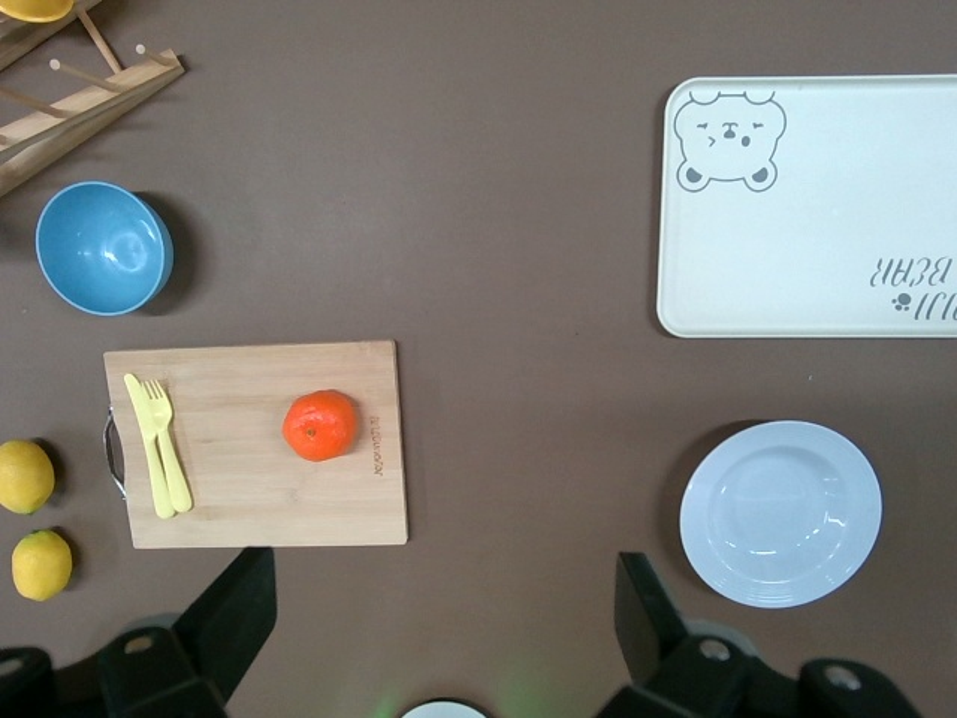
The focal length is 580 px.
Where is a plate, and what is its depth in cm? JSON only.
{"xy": [782, 501], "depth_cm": 65.8}
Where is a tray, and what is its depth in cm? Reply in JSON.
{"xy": [809, 208], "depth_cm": 60.9}
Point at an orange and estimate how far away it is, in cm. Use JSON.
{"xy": [320, 422], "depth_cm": 59.2}
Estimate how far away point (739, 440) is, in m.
0.628
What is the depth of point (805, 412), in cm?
65.0
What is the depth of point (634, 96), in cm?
59.8
